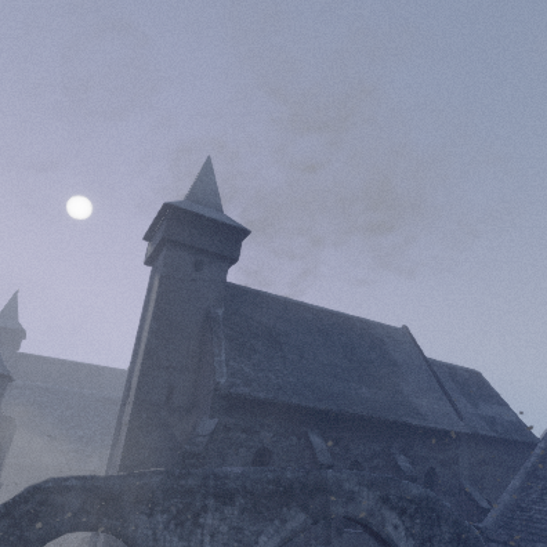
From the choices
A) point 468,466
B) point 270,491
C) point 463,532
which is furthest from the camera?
point 468,466

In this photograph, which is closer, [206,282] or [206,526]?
[206,526]

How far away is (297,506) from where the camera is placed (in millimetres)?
12415

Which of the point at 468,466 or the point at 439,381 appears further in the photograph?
the point at 439,381

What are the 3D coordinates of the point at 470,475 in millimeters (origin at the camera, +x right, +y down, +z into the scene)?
(9821, 10166, 21314)

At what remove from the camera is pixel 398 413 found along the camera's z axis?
20.1 meters

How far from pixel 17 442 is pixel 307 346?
83.6ft

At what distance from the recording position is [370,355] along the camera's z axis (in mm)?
23272

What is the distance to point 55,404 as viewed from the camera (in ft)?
125

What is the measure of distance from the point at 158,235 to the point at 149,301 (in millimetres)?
3241

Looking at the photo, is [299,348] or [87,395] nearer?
[299,348]

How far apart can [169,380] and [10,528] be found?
8714mm

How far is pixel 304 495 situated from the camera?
12590 mm

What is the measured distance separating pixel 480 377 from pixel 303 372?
49.2 feet

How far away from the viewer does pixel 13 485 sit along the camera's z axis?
31.2 metres

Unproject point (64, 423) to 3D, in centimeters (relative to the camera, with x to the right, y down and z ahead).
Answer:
(-1714, 1251, 3641)

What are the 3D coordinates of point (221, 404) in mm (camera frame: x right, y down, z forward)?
(-1931, 5027, 16614)

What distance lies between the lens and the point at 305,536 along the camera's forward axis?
52.2 ft

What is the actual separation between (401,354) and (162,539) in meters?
17.3

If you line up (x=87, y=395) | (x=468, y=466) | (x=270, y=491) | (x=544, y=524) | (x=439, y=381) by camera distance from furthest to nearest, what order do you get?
(x=87, y=395) → (x=439, y=381) → (x=468, y=466) → (x=544, y=524) → (x=270, y=491)

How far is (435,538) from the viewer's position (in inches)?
537

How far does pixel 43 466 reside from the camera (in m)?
32.1

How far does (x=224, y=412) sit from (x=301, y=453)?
3.68 meters
